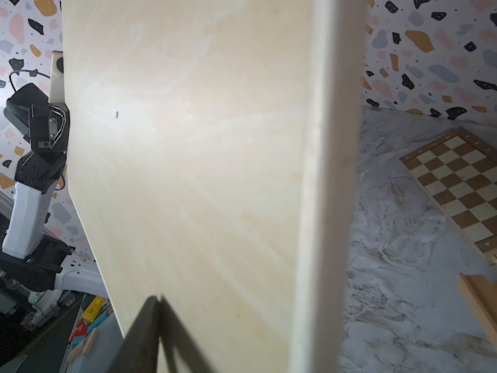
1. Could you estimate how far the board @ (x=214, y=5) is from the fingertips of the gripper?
8.8 centimetres
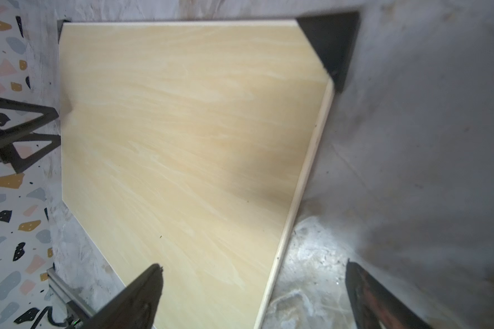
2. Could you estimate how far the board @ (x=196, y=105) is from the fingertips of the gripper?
12.8 centimetres
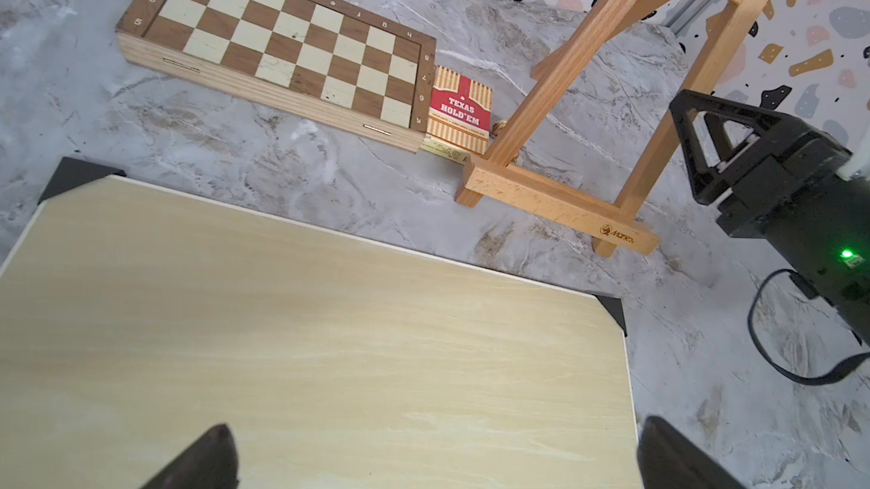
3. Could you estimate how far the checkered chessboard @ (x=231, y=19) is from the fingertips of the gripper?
34.5 centimetres
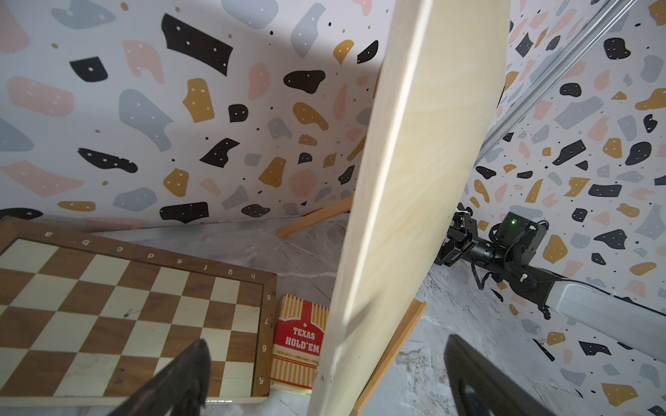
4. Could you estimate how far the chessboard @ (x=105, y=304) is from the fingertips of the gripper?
21.0 centimetres
